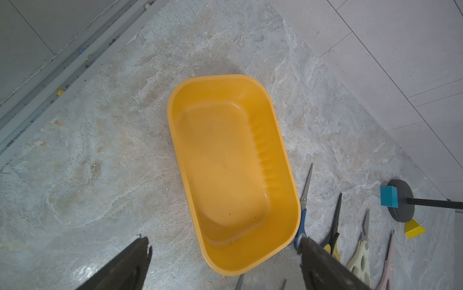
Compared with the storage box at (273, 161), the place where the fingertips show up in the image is lower.
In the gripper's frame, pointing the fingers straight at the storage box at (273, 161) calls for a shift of 8.0 cm right and 4.7 cm down.
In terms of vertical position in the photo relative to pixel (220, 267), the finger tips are further up.
